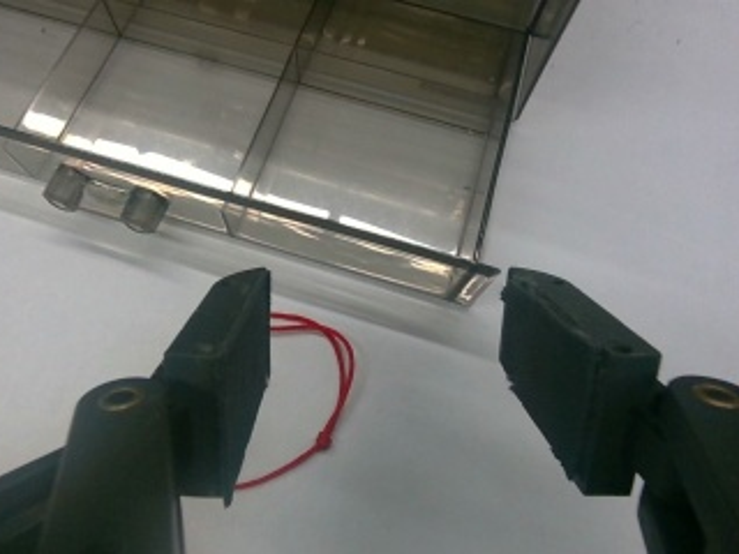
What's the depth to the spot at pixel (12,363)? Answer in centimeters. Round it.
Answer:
14 centimeters
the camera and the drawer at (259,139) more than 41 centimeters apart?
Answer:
No
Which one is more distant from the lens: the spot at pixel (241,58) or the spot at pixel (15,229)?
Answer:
The spot at pixel (241,58)
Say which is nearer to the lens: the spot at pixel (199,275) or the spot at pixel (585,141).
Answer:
The spot at pixel (199,275)
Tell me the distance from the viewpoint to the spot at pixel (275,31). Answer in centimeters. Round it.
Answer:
20 centimeters
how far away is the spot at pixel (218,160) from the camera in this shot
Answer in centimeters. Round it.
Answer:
17 centimeters
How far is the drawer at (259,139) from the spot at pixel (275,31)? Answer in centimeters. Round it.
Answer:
5 centimeters
